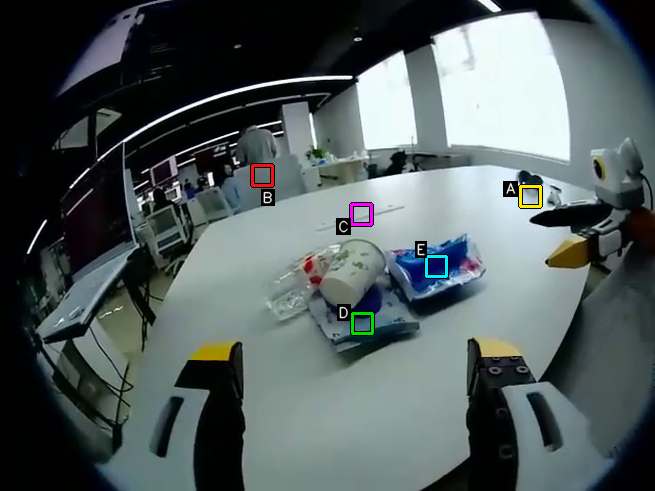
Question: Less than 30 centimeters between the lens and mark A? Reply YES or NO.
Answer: NO

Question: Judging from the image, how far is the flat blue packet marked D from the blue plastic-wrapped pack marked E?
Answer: 13.1 centimeters

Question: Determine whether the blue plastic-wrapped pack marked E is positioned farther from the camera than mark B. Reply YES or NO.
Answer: NO

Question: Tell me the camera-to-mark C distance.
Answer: 66.0 centimeters

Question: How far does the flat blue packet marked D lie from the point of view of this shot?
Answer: 25.7 centimeters

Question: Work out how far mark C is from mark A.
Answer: 75.6 centimeters

